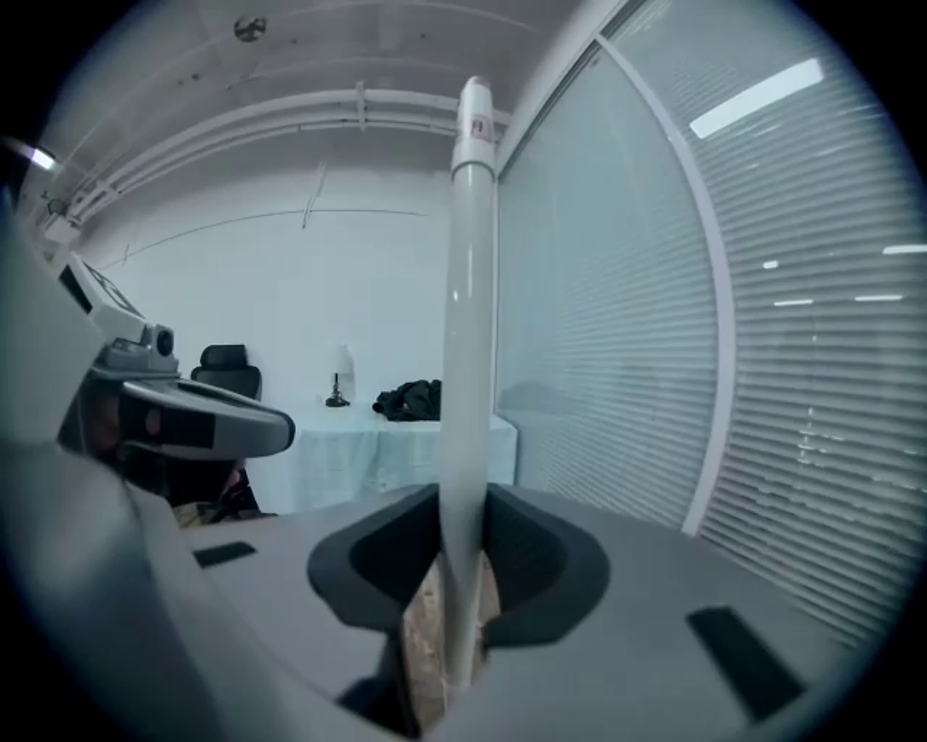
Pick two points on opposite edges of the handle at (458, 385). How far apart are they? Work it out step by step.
True span ≈ 2.1 cm
Opposite edges: (442, 385), (489, 387)
Apparent span = sqrt((489 - 442)^2 + (387 - 385)^2) = 47 px
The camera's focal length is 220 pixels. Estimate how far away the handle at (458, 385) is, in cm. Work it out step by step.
Depth = focal length * true span / apparent span = 220 * 2.1 / 47 = 9.8 cm
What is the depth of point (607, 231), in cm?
51.4
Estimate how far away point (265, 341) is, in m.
1.168
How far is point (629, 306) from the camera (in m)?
0.482
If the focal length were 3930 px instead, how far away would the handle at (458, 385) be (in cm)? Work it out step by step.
Depth = focal length * true span / apparent span = 3930 * 2.1 / 47 = 175.6 cm
